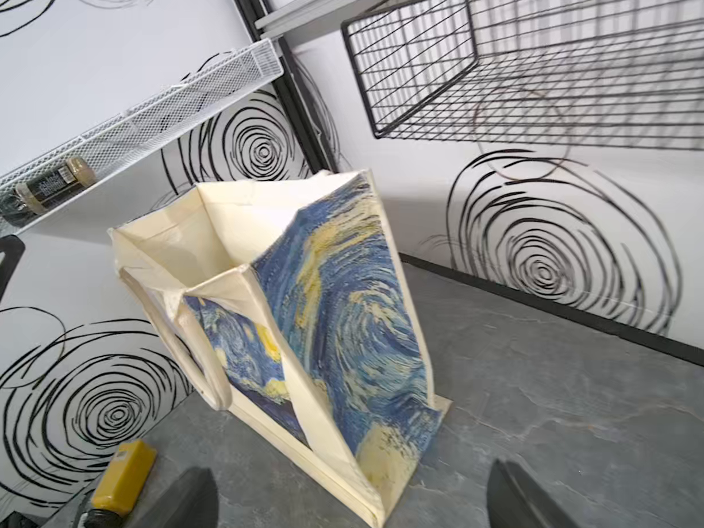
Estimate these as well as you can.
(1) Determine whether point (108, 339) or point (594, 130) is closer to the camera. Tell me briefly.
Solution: Point (594, 130) is in front.
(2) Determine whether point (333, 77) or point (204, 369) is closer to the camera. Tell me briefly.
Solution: Point (204, 369) is in front.
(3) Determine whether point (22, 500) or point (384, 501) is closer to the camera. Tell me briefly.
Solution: Point (384, 501) is in front.
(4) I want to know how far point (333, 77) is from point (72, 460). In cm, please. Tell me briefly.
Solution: It comes to 74.4 centimeters.
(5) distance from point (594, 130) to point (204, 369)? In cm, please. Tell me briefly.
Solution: Around 44.1 centimeters.
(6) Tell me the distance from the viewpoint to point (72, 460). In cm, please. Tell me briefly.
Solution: Looks like 64.5 centimeters.
